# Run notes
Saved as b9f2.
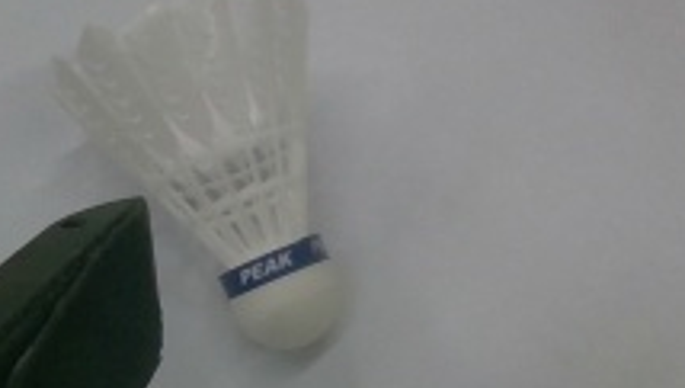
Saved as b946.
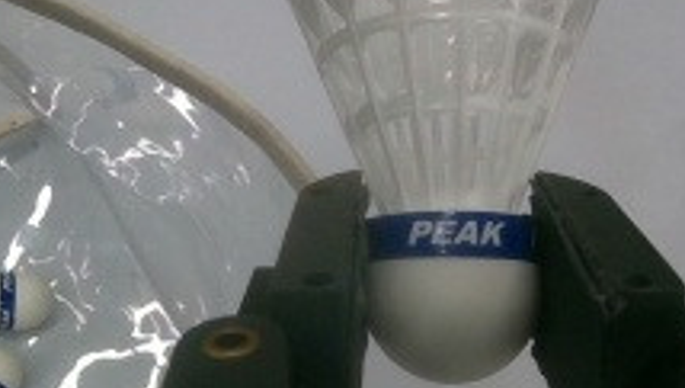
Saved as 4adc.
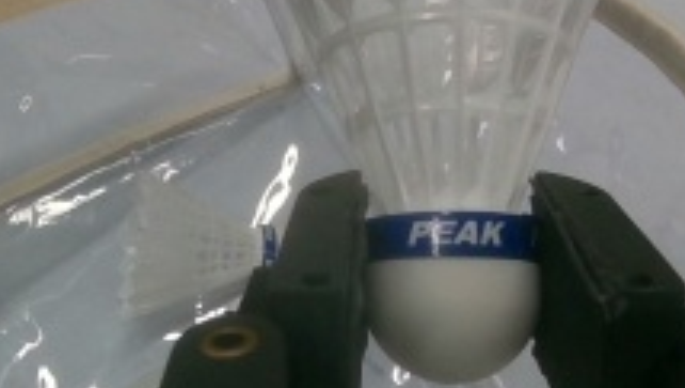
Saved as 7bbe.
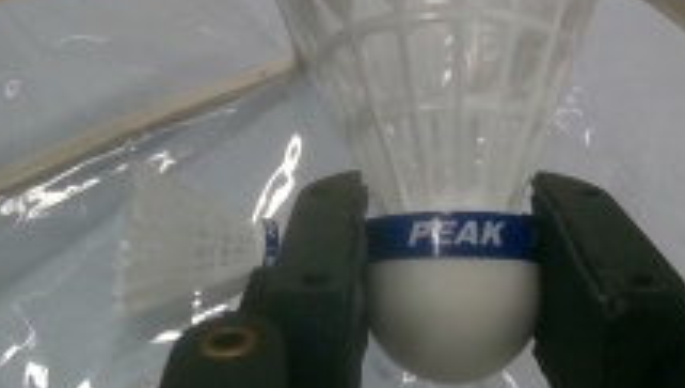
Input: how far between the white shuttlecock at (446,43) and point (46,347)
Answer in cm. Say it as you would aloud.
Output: twenty-six centimetres
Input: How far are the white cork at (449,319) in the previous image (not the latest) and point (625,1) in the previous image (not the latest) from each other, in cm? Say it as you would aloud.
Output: ten centimetres
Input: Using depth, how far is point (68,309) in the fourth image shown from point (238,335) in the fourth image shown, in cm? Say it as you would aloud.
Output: twenty-five centimetres
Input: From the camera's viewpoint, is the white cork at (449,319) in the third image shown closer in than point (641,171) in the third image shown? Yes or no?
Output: yes
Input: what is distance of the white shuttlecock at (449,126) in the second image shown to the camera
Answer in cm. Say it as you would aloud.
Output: nine centimetres
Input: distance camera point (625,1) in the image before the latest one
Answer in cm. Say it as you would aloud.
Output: fifteen centimetres
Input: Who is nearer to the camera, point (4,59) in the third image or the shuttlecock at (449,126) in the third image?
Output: the shuttlecock at (449,126) in the third image
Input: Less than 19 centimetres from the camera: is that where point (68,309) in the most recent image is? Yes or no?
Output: no
